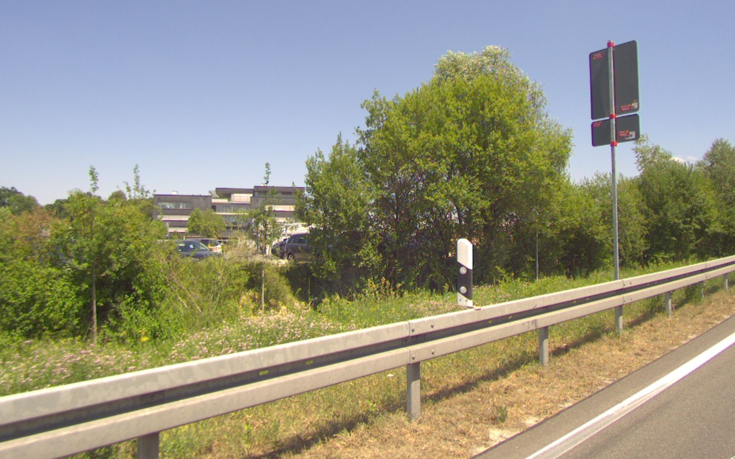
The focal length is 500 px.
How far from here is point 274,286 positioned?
1724cm

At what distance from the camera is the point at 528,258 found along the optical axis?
88.0 feet

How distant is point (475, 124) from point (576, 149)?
19.7 ft

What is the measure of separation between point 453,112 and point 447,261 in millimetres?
6390

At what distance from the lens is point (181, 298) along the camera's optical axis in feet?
47.1

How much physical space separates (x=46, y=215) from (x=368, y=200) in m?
9.72

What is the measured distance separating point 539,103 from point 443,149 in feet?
25.0

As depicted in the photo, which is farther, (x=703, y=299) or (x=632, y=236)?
(x=632, y=236)

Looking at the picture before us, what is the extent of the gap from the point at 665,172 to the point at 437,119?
1035 inches

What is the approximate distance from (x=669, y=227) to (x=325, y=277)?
1167 inches

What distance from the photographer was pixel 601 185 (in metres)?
31.0

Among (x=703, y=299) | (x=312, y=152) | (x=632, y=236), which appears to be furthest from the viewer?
(x=632, y=236)

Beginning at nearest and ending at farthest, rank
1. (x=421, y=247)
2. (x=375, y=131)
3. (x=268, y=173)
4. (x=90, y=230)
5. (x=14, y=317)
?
(x=14, y=317) → (x=90, y=230) → (x=268, y=173) → (x=375, y=131) → (x=421, y=247)

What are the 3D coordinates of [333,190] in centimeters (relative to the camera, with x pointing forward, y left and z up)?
(1703, 115, 129)

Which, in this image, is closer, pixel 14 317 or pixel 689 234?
pixel 14 317

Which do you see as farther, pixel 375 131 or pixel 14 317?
pixel 375 131

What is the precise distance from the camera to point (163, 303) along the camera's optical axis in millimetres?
13759

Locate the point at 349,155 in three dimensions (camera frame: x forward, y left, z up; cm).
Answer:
(1865, 68, 265)

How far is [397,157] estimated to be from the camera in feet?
61.5

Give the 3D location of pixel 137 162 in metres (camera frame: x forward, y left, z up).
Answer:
(29.04, 13.63, 3.80)

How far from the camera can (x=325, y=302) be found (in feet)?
59.7

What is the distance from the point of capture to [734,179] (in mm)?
44186

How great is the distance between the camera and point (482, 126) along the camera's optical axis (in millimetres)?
19914
